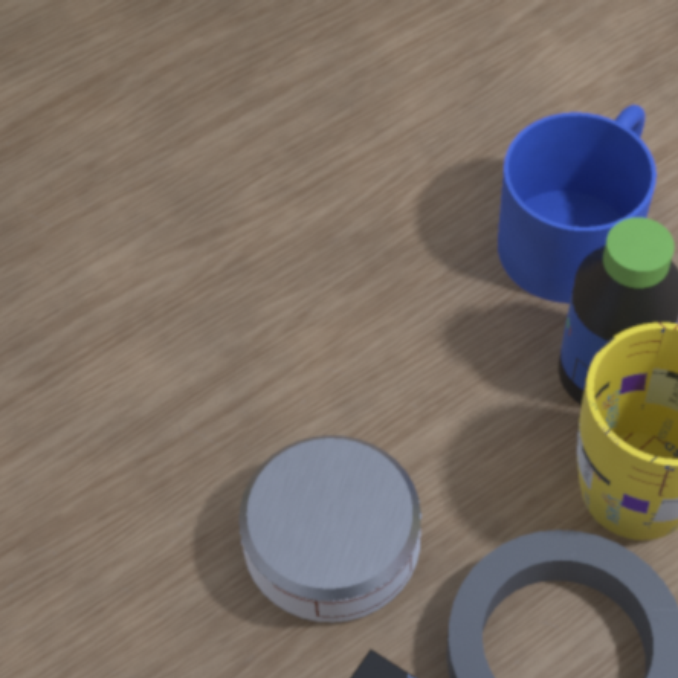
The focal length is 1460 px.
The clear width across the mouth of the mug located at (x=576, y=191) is 7.2 cm.
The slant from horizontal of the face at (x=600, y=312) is 61 degrees.
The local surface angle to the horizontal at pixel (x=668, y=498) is 87 degrees.
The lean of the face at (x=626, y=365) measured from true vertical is 2 degrees.
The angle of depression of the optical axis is 58 degrees.
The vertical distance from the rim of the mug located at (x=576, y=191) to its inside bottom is 6.1 cm.
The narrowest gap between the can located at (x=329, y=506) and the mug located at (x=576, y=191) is 13.5 cm.
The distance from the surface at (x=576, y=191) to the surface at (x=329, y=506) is 24.8 cm.
